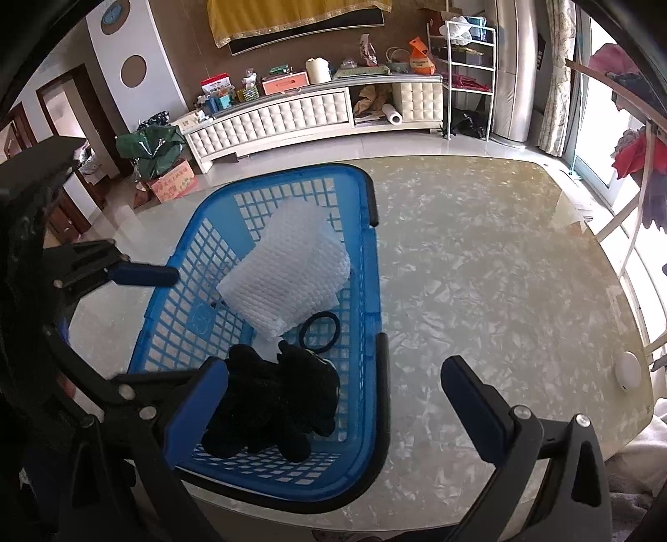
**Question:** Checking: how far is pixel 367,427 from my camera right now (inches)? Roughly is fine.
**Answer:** 4 in

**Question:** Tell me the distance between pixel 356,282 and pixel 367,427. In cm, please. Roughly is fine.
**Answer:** 21 cm

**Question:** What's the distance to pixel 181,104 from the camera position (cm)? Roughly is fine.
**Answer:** 135 cm

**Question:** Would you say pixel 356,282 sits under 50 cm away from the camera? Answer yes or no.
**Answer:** Yes

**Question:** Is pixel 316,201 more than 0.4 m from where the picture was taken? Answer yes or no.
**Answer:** No

